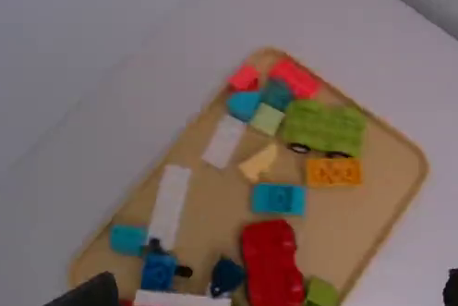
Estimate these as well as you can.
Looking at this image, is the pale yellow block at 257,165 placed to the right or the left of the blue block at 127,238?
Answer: right
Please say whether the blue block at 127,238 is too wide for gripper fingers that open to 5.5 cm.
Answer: no
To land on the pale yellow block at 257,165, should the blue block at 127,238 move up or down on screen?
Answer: up
